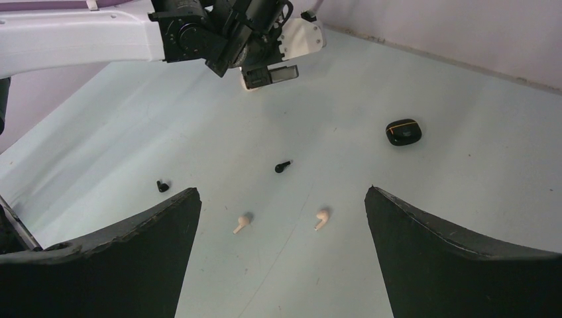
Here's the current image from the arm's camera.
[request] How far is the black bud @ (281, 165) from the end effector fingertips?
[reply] Looks like 34.0 centimeters.
